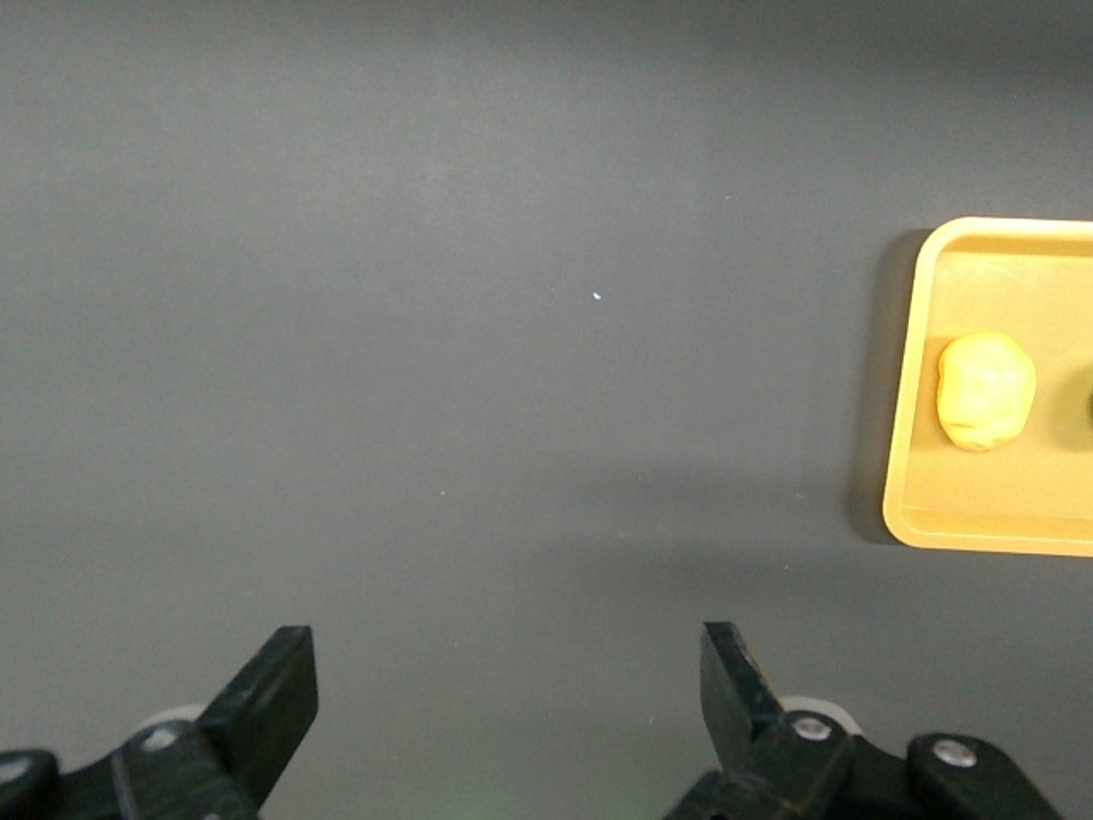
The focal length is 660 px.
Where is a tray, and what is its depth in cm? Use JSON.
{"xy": [1015, 277], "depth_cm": 52.3}
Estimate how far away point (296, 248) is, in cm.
55.0
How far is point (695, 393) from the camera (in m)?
0.558
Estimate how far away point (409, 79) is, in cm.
52.1
